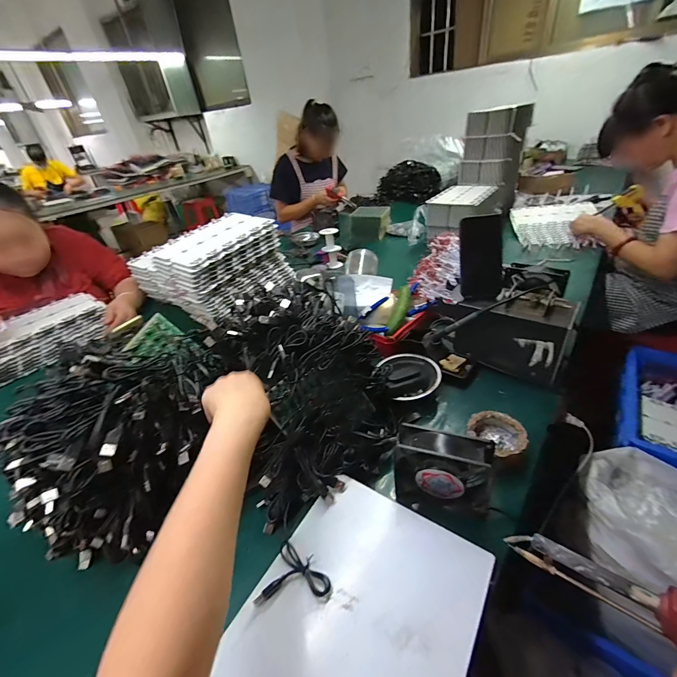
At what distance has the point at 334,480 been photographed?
46.1 centimetres

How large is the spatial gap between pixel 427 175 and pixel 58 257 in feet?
5.736

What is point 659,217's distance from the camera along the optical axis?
1.024 m

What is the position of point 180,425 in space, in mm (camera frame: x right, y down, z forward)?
(-209, 114, 431)

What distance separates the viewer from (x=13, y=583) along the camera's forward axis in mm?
543

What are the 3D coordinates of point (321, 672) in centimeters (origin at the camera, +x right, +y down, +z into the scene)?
(-1.6, 31.9, 31.1)

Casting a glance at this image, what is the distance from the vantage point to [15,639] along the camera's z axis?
491 millimetres

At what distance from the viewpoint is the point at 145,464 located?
39.1cm

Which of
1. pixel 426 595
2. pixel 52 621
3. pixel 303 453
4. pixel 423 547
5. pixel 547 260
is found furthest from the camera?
pixel 547 260

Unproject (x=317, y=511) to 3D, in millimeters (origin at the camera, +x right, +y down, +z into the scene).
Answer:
(-28, 230, 433)

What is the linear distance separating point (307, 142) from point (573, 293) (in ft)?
4.548

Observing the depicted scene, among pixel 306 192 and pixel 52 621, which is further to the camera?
pixel 306 192

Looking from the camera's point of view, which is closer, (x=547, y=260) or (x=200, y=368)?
(x=200, y=368)

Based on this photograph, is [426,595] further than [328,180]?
No

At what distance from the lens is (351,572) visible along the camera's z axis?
378mm

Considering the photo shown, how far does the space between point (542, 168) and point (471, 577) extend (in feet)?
7.077

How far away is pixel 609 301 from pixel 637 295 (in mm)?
75

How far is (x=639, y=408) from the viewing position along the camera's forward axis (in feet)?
3.504

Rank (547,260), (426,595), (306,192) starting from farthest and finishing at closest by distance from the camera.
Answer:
(306,192) → (547,260) → (426,595)

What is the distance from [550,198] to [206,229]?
1.484 meters

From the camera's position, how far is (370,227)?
1.384m

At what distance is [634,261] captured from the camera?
109.1 cm

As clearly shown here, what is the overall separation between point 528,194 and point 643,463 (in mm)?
1288
